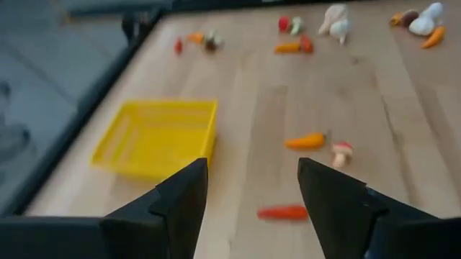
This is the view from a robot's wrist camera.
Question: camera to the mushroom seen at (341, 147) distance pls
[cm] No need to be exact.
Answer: 28 cm.

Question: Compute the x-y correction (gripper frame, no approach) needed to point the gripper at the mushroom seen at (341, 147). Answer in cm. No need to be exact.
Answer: Right 12 cm and down 6 cm.

